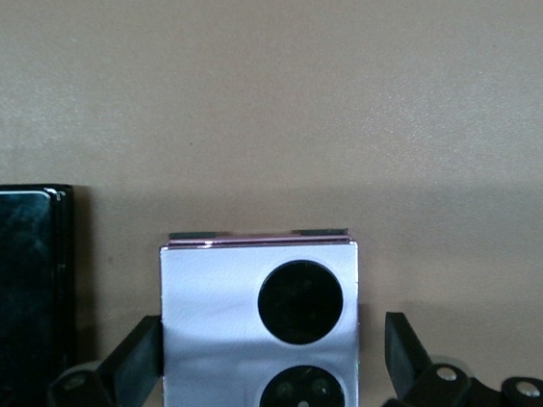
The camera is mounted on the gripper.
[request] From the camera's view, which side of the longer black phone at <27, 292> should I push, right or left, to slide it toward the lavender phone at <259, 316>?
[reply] left
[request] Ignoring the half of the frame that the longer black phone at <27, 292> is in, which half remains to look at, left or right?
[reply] right
